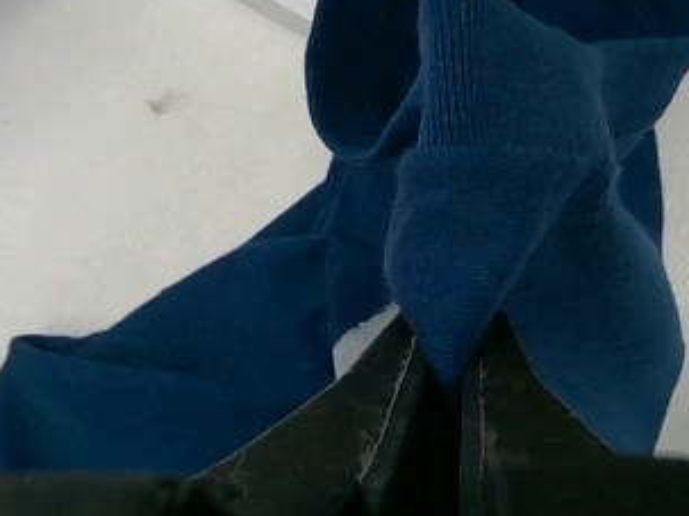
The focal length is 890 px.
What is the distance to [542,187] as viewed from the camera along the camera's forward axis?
12.4 cm

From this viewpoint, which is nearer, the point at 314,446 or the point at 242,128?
the point at 314,446

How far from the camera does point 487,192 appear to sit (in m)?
0.12

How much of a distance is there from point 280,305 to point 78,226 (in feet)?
0.45

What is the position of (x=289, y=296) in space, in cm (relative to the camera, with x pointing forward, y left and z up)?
(38.8, 2.2, -1.6)

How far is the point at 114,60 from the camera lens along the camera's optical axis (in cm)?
50.4

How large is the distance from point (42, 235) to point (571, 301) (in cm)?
37.5

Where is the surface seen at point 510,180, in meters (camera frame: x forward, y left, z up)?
(0.122, -0.023, 0.011)

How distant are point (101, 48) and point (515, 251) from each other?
0.43m

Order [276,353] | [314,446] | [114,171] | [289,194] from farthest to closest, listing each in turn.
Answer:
1. [114,171]
2. [289,194]
3. [276,353]
4. [314,446]

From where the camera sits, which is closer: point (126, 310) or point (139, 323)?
point (139, 323)

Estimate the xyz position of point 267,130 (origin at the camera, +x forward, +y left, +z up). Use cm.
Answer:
(46.0, 3.8, 6.5)

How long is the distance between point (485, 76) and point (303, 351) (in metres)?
0.27

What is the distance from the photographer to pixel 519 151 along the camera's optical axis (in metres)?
0.12

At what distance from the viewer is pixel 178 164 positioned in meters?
0.47

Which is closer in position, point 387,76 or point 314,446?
point 314,446

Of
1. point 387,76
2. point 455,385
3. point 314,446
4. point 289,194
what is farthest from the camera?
point 289,194

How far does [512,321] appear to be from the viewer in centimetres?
13.7

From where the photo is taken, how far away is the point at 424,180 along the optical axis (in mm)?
122

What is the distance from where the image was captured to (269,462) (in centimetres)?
8.5

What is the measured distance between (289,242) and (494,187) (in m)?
0.28

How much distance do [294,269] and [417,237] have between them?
269mm

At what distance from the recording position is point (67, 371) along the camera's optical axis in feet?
1.28
